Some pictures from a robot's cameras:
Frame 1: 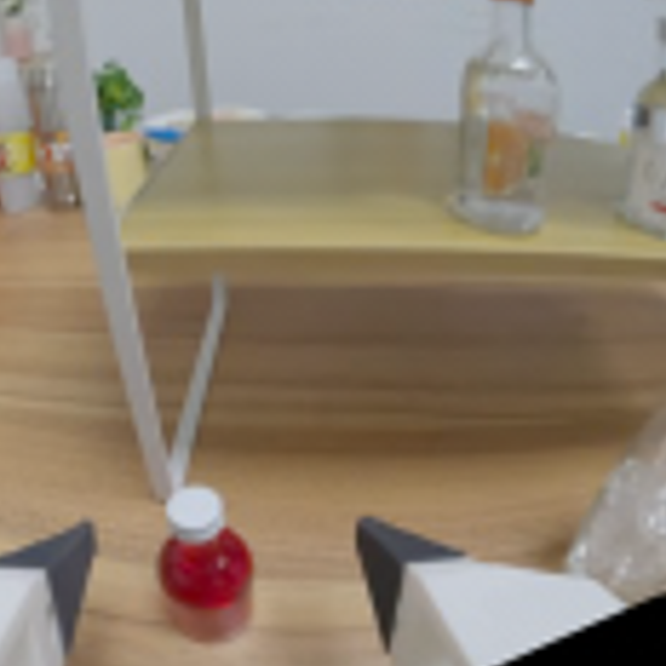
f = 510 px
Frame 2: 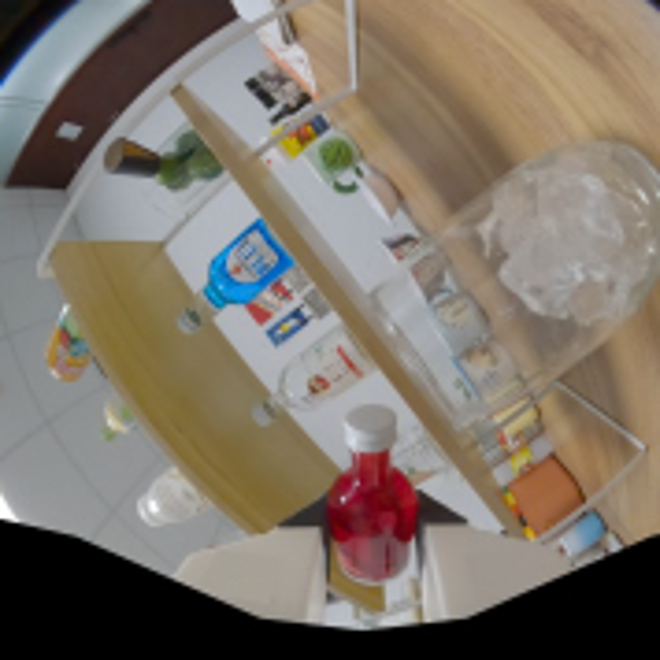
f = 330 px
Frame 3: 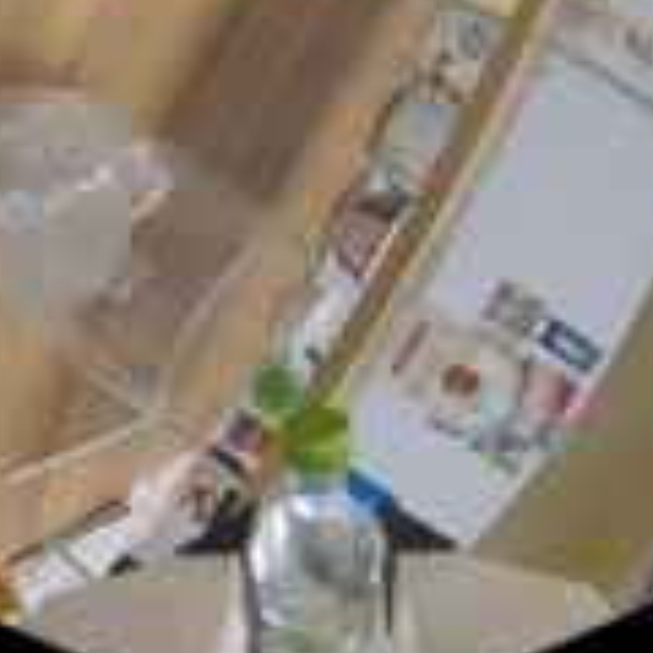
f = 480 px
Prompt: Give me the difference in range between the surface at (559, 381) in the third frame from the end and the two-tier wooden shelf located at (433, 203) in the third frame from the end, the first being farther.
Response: About 0.154 metres

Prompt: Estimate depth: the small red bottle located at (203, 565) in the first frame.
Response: About 0.161 metres

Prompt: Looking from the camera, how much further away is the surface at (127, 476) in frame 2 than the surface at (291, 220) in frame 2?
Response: About 1.288 metres

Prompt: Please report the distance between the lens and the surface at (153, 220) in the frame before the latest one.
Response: About 2.055 metres

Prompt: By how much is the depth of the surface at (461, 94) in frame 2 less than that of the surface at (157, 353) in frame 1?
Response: 0.196 metres

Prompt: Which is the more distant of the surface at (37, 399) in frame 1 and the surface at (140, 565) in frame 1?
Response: The surface at (37, 399) in frame 1

